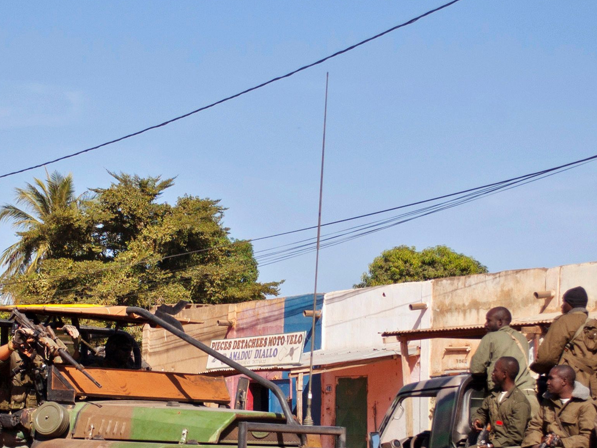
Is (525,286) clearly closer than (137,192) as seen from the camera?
Yes

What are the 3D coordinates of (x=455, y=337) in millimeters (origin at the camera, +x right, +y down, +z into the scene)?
(2623, 1907, 19843)

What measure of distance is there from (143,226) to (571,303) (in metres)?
24.1

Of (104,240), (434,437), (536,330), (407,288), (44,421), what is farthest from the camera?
(104,240)

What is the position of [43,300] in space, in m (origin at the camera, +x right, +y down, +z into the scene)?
(-7.04, 2.11, 32.13)

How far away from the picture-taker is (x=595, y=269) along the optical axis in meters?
19.6

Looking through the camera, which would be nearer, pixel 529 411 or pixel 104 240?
pixel 529 411

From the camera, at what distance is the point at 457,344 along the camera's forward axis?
71.1 ft

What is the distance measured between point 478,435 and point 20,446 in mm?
4117

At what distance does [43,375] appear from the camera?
9433 millimetres

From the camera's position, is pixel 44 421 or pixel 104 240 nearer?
pixel 44 421

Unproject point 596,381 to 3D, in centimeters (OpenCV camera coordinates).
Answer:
(262, 139, 1051)

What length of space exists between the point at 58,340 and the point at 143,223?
962 inches

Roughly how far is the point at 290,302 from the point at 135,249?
6754 mm

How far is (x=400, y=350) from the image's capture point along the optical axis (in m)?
22.0

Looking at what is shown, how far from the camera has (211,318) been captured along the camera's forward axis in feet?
97.5

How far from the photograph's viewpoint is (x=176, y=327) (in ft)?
31.3

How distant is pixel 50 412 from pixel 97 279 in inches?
920

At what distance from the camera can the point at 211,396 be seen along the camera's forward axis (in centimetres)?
958

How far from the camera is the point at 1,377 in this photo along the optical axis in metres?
9.51

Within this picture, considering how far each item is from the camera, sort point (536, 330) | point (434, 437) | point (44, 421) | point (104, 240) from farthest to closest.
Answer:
point (104, 240) → point (536, 330) → point (434, 437) → point (44, 421)

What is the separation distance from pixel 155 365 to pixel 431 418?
21125 millimetres

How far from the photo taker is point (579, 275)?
19856 mm
